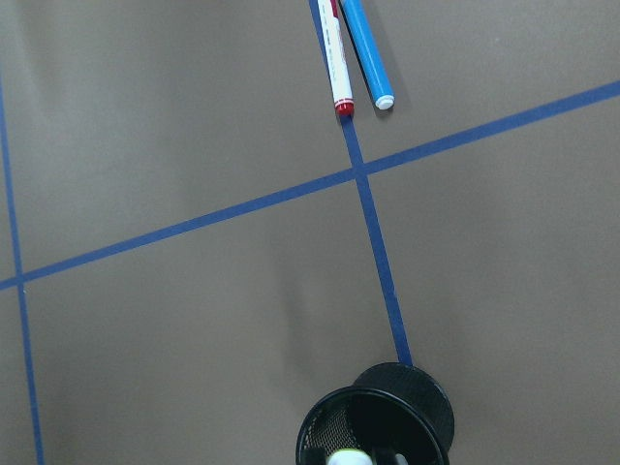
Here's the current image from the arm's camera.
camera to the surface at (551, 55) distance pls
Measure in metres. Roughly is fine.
Roughly 0.32 m.

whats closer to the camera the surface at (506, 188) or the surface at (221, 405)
The surface at (506, 188) is closest.

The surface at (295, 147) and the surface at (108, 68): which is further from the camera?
That's the surface at (108, 68).

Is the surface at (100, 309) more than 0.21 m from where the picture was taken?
Yes

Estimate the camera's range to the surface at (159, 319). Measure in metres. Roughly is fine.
Estimated at 0.43 m.

